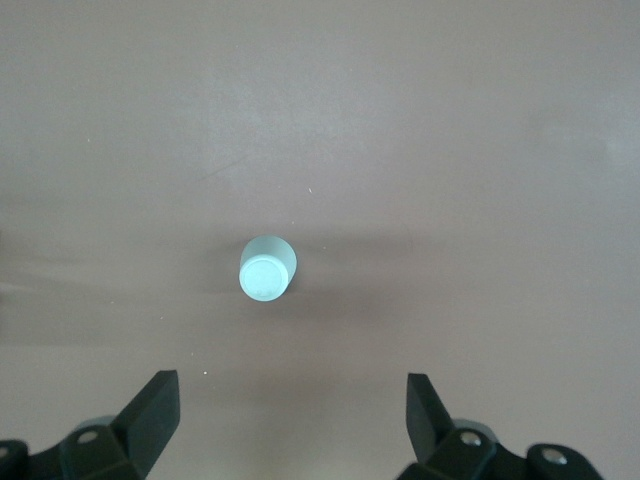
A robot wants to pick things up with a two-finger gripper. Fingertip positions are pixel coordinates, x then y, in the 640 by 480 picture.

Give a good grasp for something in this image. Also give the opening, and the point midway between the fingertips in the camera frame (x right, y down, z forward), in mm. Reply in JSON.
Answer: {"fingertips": [[234, 258], [298, 276]], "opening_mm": 79, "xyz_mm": [-67, 31, 466]}

